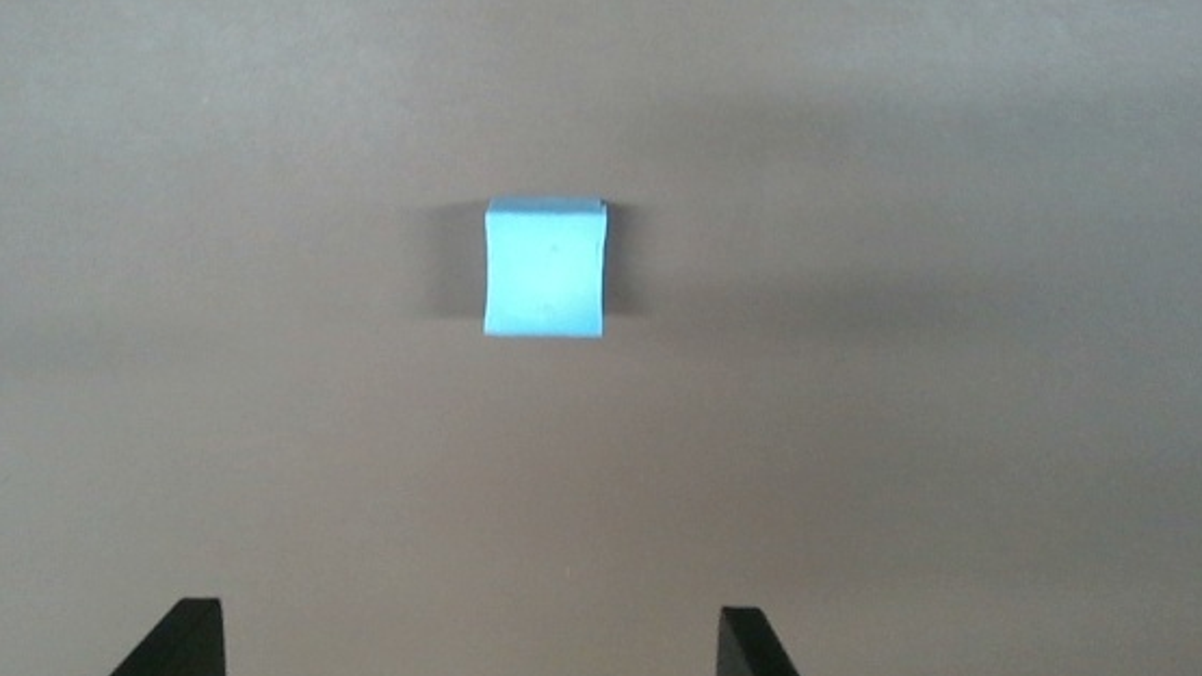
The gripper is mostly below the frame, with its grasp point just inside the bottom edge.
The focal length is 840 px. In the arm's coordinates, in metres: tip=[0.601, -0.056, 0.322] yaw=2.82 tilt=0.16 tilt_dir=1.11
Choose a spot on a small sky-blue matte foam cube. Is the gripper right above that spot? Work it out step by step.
Small sky-blue matte foam cube: pixel (544, 239)
Where the gripper would land: (515, 330)
Offset right in the picture ≈ 0.016 m
Offset up in the picture ≈ 0.045 m
Picture right, in the arm's axes = (cos(yaw), sin(yaw)) = (cos(2.82), sin(2.82)) = (-0.949, 0.316)
Picture up, in the arm's axes = (-sin(yaw), cos(yaw)) = (-0.316, -0.949)
Move = offset right * picture right + offset up * picture up = 0.016 * (-0.949, 0.316) + 0.045 * (-0.316, -0.949) = (-0.029, -0.038) m
New position = tip + move = (0.601, -0.056) + (-0.029, -0.038) = (0.572, -0.094) m
Distance to move = sqrt((-0.029)^2 + (-0.038)^2) = 0.048 m
Lined up (within 0.02 m)? 0.048 >= 0.02, so no
